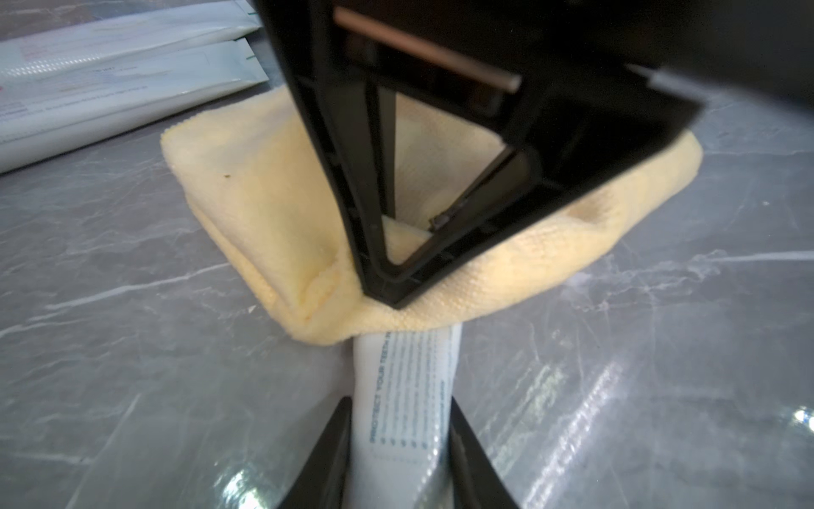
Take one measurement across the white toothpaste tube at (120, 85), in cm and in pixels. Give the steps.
Real span ≈ 3.8 cm
Endpoints: (113, 61), (134, 127)
Span in the image = √((134 − 113)² + (127 − 61)²) = 69 px
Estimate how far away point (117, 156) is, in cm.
15.1
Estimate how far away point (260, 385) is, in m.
0.10
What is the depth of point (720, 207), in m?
0.13
